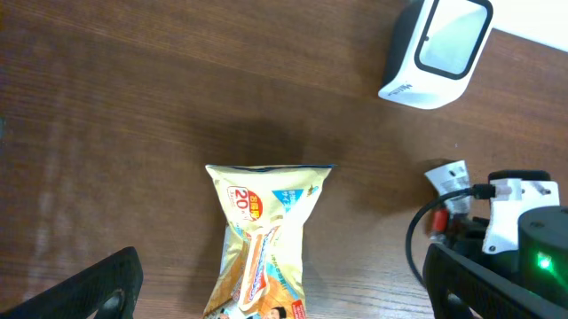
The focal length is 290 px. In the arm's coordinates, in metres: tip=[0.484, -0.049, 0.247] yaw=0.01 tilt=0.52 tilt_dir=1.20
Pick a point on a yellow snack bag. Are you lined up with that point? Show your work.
Yellow snack bag: pixel (269, 194)
Going straight down, the gripper lands at: (243, 199)
Offset right in the picture: about 0.026 m
Offset up in the picture: about 0.005 m
Picture right, in the arm's axes = (cos(yaw), sin(yaw)) = (cos(0.01), sin(0.01)) = (1.000, 0.010)
Picture up, in the arm's axes = (-sin(yaw), cos(yaw)) = (-0.010, 1.000)
Move = offset right * picture right + offset up * picture up = 0.026 * (1.000, 0.010) + 0.005 * (-0.010, 1.000) = (0.026, 0.005) m
New position = tip + move = (0.484, -0.049) + (0.026, 0.005) = (0.510, -0.044) m
Distance to move = sqrt(0.026^2 + 0.005^2) = 0.026 m
Lined up (within 0.02 m)? 0.026 >= 0.02, so no
